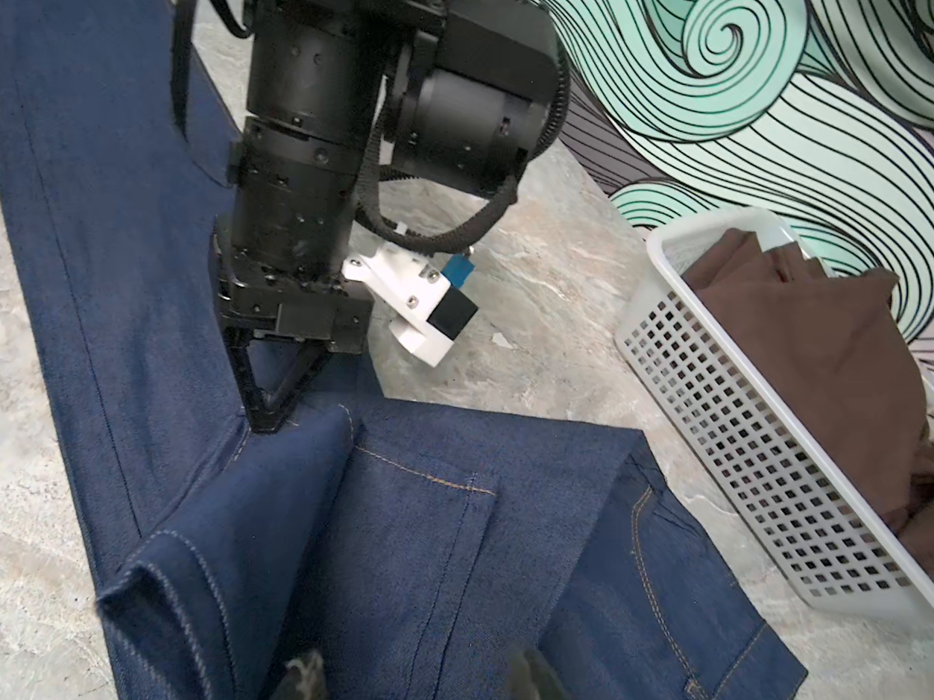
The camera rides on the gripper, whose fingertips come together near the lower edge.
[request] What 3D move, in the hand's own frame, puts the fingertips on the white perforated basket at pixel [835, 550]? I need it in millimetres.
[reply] 323 mm to the right, 178 mm down, 228 mm forward
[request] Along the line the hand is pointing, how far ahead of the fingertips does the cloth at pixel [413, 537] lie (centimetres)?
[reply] 16.9 cm
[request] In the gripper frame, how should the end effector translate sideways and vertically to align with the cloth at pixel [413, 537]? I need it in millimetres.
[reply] 4 mm to the right, 117 mm down
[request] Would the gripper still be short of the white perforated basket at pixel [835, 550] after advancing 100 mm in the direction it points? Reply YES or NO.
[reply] YES
